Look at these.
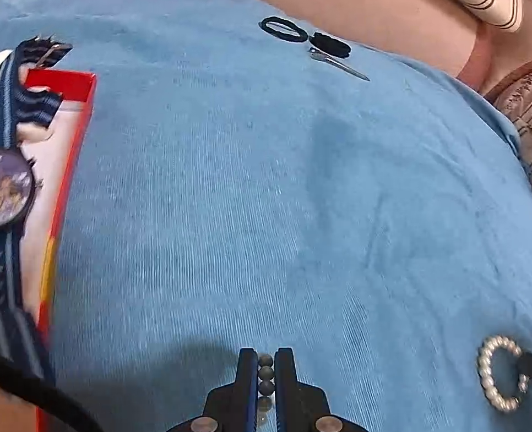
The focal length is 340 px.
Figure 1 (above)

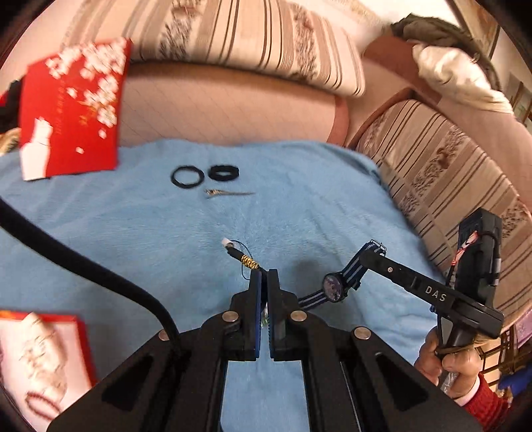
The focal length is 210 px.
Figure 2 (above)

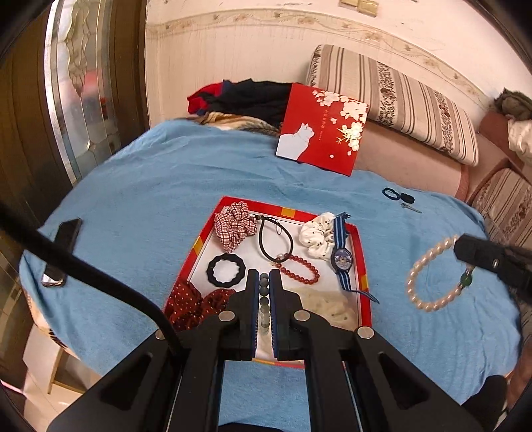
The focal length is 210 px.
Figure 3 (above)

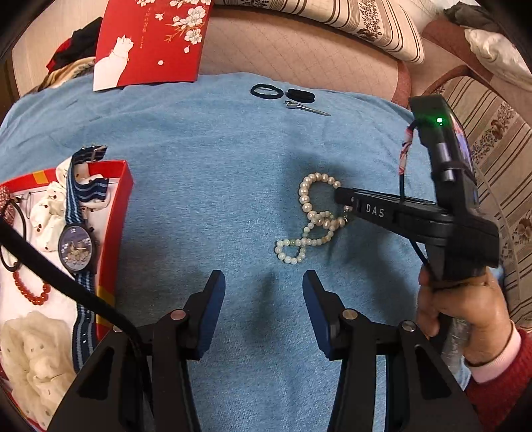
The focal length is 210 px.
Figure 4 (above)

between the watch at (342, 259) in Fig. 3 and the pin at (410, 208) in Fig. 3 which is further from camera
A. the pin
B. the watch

A

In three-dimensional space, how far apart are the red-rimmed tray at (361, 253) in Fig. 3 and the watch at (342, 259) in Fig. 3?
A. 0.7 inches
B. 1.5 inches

B

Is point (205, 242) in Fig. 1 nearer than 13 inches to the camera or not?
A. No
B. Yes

B

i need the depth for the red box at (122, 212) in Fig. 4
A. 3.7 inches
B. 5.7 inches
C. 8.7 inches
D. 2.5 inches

B

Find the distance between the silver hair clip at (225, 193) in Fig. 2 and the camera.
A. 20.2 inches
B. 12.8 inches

B

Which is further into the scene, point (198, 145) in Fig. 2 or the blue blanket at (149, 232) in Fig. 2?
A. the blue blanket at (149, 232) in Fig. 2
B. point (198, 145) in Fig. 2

B

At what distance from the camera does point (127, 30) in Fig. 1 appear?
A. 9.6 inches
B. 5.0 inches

A

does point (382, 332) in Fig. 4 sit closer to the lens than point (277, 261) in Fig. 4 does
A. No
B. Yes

B

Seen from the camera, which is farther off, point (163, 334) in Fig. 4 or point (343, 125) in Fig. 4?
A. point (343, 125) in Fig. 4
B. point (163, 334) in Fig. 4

A

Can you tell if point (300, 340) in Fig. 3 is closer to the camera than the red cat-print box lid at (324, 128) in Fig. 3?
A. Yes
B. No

A

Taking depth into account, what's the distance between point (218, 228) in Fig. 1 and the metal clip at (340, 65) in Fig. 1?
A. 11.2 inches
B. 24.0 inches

A

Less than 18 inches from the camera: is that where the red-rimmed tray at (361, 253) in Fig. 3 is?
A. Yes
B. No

A

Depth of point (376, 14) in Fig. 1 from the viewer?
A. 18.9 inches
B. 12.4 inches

A

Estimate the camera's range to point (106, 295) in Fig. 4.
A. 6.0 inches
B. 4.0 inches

B

